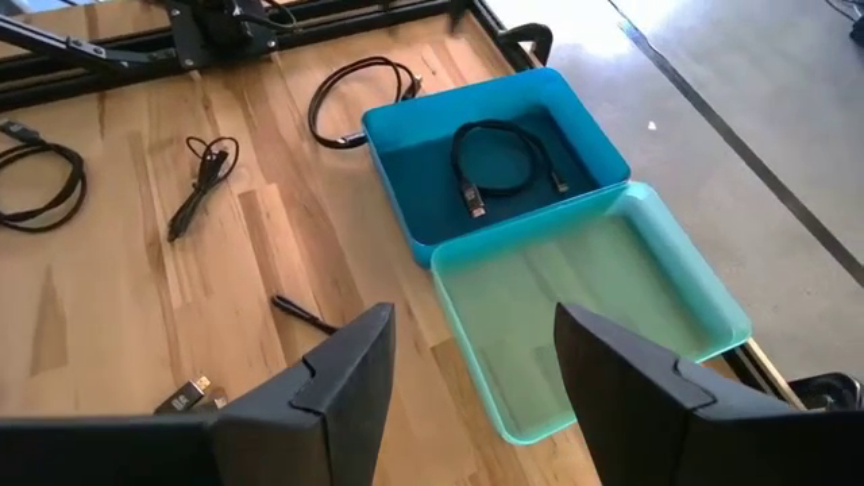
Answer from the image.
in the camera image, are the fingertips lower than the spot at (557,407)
No.
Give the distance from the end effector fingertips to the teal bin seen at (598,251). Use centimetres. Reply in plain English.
The straight-line distance between the gripper tips and the teal bin seen at (598,251) is 42.7 centimetres.
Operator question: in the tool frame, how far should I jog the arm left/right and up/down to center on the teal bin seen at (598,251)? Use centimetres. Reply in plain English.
The alignment correction needed for the teal bin seen at (598,251) in the end effector's frame is 17.0 centimetres right and 12.8 centimetres down.
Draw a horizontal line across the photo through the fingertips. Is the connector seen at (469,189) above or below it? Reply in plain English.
The connector seen at (469,189) appears above the fingertips in the photo.
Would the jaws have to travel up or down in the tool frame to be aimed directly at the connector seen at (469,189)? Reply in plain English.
To aim directly at the connector seen at (469,189), the end effector must shift, in its own frame, down.
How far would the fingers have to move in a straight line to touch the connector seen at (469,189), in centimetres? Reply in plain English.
The connector seen at (469,189) is located 40.1 centimetres from the end effector's fingertips.
